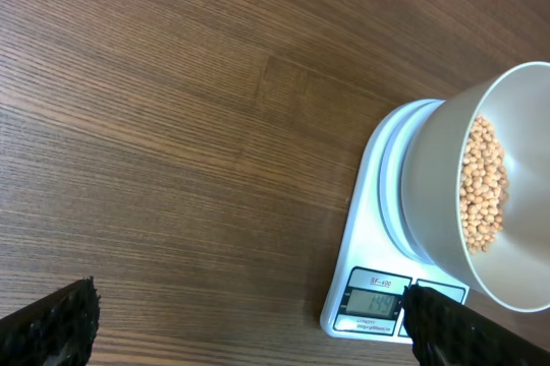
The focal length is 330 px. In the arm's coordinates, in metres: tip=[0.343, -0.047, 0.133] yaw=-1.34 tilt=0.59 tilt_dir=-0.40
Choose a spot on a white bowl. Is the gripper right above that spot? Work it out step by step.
White bowl: pixel (529, 270)
Spot straight below the gripper: (182, 233)
Offset right in the picture ≈ 0.252 m
Offset up in the picture ≈ -0.030 m
Picture right, in the arm's axes = (cos(yaw), sin(yaw)) = (cos(-1.34), sin(-1.34)) = (0.229, -0.973)
Picture up, in the arm's axes = (-sin(yaw), cos(yaw)) = (0.973, 0.229)
Move = offset right * picture right + offset up * picture up = 0.252 * (0.229, -0.973) + (-0.030) * (0.973, 0.229) = (0.029, -0.252) m
Goal = tip + move = (0.343, -0.047) + (0.029, -0.252) = (0.372, -0.299) m
Distance to move = sqrt(0.029^2 + (-0.252)^2) = 0.254 m
Lined up (within 0.02 m)? 0.254 >= 0.02, so no
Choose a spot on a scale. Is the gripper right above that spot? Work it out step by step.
Scale: pixel (384, 262)
Spot straight below the gripper: (182, 233)
Offset right in the picture ≈ 0.161 m
Offset up in the picture ≈ -0.029 m
Picture right, in the arm's axes = (cos(yaw), sin(yaw)) = (cos(-1.34), sin(-1.34)) = (0.229, -0.973)
Picture up, in the arm's axes = (-sin(yaw), cos(yaw)) = (0.973, 0.229)
Move = offset right * picture right + offset up * picture up = 0.161 * (0.229, -0.973) + (-0.029) * (0.973, 0.229) = (0.009, -0.163) m
Goal = tip + move = (0.343, -0.047) + (0.009, -0.163) = (0.352, -0.210) m
Distance to move = sqrt(0.009^2 + (-0.163)^2) = 0.163 m
Lined up (within 0.02 m)? 0.163 >= 0.02, so no
